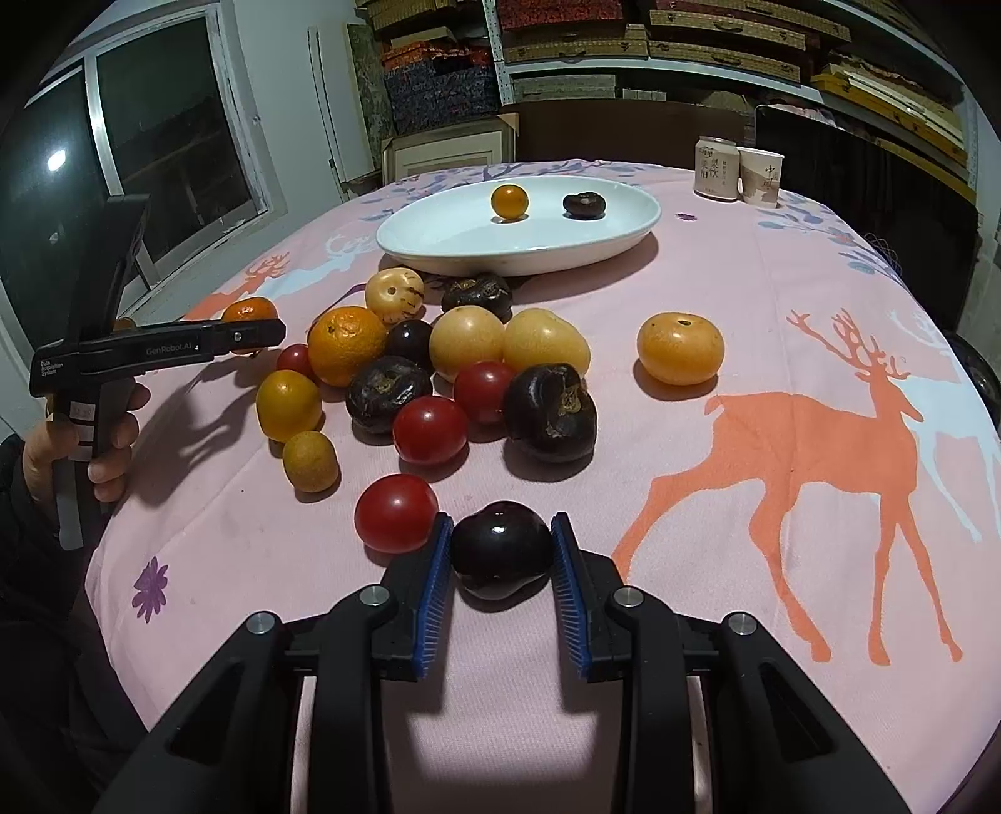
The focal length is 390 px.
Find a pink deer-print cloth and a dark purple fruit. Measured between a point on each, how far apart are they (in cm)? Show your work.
Pink deer-print cloth: pixel (821, 493), depth ≈ 12.0 cm
Dark purple fruit: pixel (502, 546), depth ≈ 10.7 cm
Offset across the image ≈ 13.6 cm
Depth offset = 12.0 - 10.7 = 1.3 cm
Straight-line distance = sqrt(offset across the image^2 + depth offset^2) = sqrt(13.6^2 + 1.3^2) = 13.7 cm
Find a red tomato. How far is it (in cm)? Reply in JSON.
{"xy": [394, 513], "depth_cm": 12.4}
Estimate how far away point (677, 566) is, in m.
0.12
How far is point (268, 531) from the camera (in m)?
0.15
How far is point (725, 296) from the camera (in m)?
0.23
